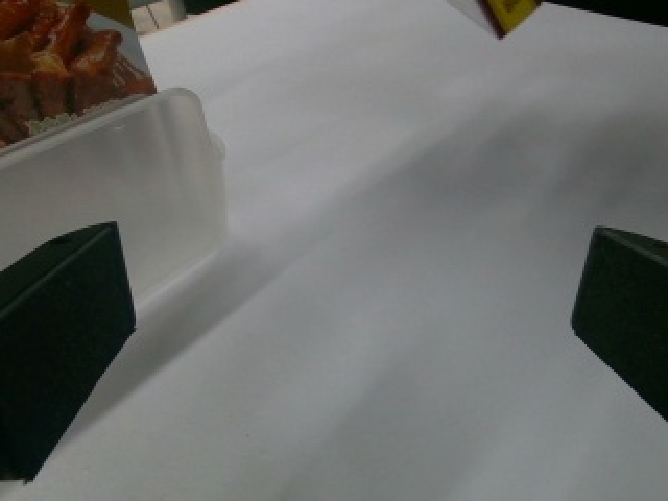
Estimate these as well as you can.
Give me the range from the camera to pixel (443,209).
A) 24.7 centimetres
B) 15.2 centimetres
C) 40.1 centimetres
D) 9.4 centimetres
A)
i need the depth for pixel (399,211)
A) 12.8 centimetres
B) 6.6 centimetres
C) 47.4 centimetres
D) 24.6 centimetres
D)
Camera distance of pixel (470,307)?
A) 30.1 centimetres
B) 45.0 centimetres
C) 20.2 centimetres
C)
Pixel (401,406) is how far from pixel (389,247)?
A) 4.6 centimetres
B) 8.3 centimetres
B)
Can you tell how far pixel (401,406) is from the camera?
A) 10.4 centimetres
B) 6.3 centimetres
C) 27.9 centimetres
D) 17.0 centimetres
D)
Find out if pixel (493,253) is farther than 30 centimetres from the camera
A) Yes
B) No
B)
